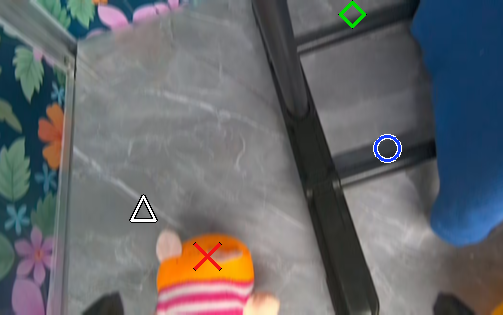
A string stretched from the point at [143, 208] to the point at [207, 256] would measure 135 mm.
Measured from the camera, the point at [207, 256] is 275 mm away.
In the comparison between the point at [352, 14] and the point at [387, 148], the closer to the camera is the point at [387, 148].
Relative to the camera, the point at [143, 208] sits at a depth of 378 mm.
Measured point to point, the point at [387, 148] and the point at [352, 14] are 182 mm apart.
